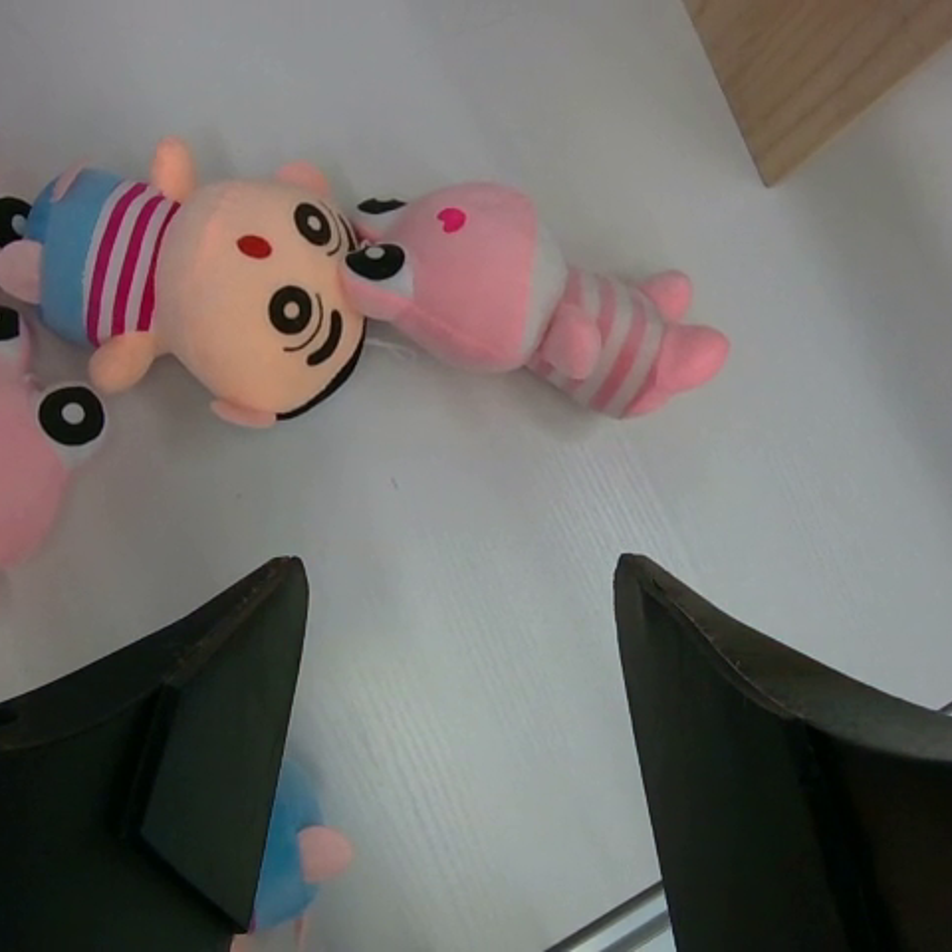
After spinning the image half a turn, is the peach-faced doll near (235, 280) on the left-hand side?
no

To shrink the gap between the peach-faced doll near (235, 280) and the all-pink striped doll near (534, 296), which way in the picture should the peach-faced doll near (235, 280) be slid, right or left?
right

